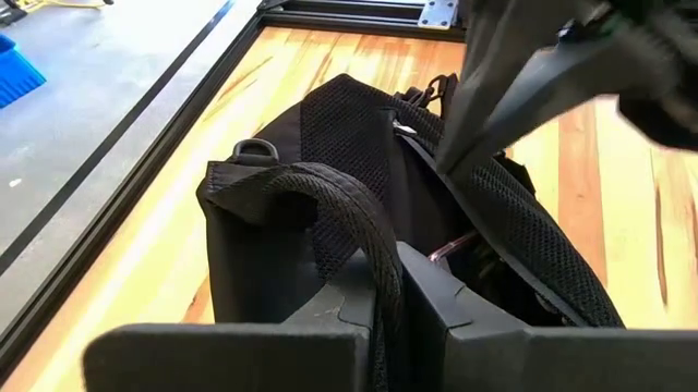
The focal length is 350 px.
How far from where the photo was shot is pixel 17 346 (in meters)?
0.38

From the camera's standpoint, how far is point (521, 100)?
14.3 cm

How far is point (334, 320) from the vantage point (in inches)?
2.39

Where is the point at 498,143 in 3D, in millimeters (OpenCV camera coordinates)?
(64, -24, 152)

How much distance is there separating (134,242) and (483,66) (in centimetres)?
45.4

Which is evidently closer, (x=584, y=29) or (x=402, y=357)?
(x=402, y=357)

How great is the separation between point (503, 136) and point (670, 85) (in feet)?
0.22

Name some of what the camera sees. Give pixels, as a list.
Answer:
- webbing strap (326, 207)

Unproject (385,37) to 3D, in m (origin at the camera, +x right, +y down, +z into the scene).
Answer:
(0.060, -0.291, 0.633)

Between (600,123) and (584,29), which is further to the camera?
(600,123)

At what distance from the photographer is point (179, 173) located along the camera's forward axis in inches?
19.52

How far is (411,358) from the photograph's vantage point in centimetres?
7.7

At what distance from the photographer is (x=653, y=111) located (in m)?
0.16

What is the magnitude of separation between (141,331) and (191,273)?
1.340 feet

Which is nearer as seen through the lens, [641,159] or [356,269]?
[356,269]

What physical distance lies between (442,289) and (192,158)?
0.51m

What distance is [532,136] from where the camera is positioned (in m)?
0.49

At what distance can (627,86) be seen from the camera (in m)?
0.14
